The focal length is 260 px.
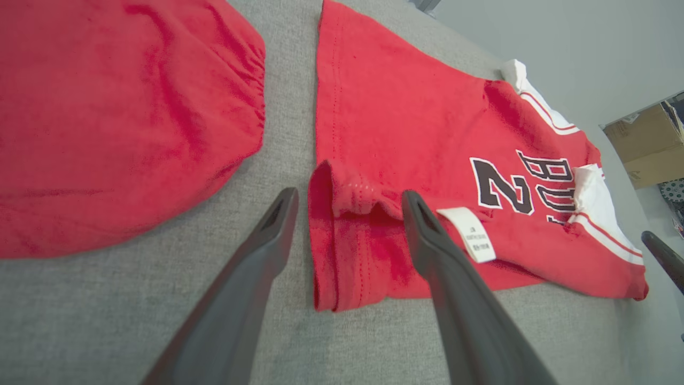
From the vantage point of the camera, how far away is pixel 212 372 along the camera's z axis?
0.053 meters

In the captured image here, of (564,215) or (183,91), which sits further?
(564,215)

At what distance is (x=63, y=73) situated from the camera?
0.279 ft

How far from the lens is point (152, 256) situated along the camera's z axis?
0.338 feet

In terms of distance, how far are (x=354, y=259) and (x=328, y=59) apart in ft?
0.428

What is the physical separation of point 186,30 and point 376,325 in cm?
17.0

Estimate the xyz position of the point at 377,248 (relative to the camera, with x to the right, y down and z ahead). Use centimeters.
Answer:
(2.0, 3.5, 14.3)

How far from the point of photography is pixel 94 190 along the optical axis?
8.3 centimetres

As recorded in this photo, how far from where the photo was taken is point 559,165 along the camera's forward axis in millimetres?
258

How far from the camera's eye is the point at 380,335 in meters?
0.137

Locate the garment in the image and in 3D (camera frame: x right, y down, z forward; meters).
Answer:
(427, 160), at (0.062, -0.018, 0.188)

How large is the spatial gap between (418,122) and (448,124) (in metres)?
0.029

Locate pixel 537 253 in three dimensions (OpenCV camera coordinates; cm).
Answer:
(15.4, 5.4, 20.0)

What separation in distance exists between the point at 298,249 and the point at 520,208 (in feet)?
0.642

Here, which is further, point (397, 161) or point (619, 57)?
point (619, 57)

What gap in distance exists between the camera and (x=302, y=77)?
164mm

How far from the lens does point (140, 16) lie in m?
0.106

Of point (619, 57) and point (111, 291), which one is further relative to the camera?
point (619, 57)

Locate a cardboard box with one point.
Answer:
(646,139)
